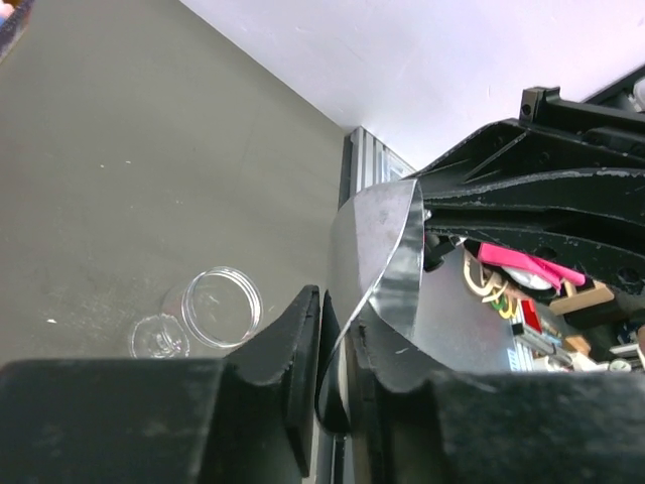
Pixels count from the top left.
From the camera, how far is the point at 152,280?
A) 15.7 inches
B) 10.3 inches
A
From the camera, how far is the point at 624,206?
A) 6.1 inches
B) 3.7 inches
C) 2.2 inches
A
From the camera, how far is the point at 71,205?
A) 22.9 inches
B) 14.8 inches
B
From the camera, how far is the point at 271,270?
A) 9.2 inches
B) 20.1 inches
B
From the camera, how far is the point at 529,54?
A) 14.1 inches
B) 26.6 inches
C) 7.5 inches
B
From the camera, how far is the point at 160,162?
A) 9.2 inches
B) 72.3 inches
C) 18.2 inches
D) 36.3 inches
C
